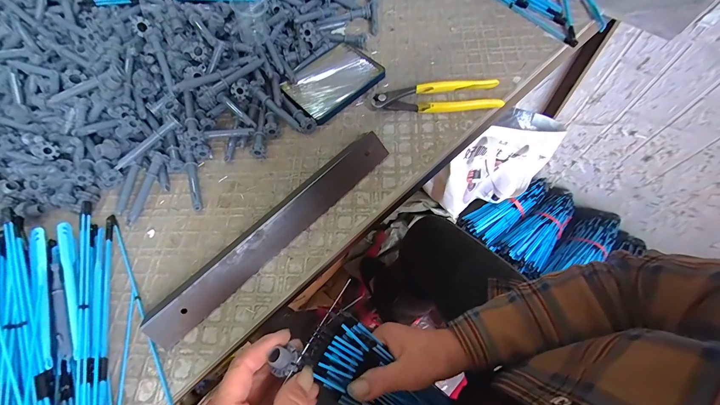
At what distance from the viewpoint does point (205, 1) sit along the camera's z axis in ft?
1.499

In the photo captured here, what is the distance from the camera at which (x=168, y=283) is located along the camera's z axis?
0.345 meters

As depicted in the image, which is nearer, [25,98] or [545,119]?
[25,98]

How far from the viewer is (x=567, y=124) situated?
81.6 cm

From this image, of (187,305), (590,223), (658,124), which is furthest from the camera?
(590,223)

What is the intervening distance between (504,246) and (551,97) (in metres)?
0.418

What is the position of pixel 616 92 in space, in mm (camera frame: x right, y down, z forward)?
(561, -240, 685)

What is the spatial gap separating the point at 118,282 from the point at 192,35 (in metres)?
0.333

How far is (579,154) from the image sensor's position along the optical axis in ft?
2.816

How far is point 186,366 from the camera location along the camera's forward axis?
30.5 centimetres

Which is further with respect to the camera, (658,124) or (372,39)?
(658,124)

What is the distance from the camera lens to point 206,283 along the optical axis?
1.048 feet

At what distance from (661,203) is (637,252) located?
16.2 centimetres

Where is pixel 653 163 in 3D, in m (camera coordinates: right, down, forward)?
(0.672, -0.089, 0.717)

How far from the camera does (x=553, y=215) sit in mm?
921

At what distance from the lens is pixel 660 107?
63.2 centimetres

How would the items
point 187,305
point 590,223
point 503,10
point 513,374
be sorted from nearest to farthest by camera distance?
point 513,374, point 187,305, point 503,10, point 590,223

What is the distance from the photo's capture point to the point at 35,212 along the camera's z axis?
15.32 inches

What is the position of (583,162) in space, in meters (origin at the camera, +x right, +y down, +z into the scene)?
(0.615, -0.110, 0.860)

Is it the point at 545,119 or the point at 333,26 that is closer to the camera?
the point at 333,26

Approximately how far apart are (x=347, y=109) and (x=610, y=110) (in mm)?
665

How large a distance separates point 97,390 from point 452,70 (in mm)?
535

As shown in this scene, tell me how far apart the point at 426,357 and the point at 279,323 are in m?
0.831
